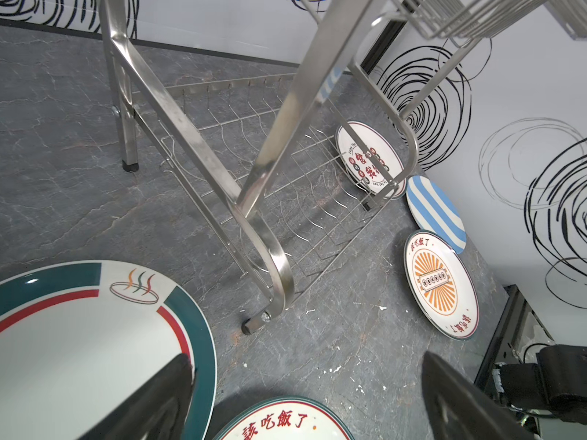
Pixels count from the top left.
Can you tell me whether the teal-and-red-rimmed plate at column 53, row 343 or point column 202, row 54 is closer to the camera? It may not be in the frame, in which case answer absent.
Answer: the teal-and-red-rimmed plate at column 53, row 343
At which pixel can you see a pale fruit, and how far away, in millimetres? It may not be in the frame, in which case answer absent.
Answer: absent
